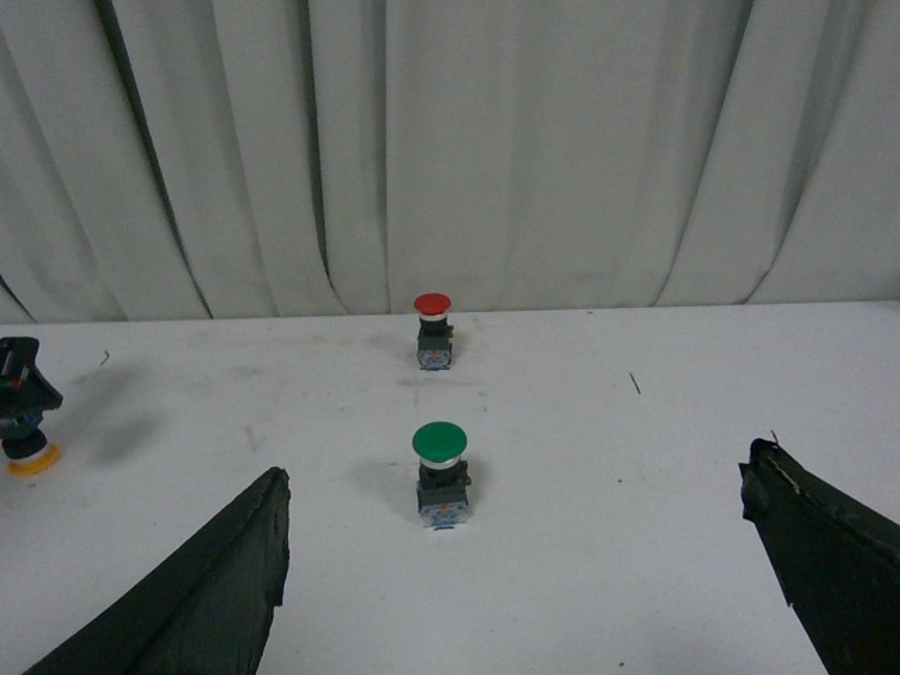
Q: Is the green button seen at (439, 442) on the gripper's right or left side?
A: Left
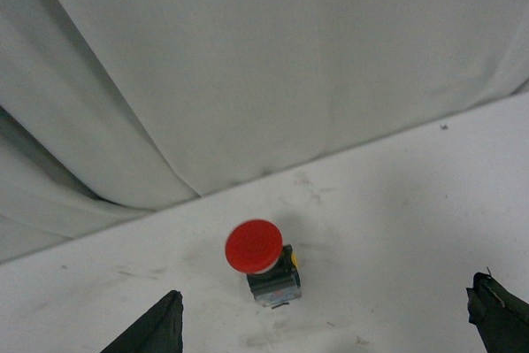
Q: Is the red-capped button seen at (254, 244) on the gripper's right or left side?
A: Left
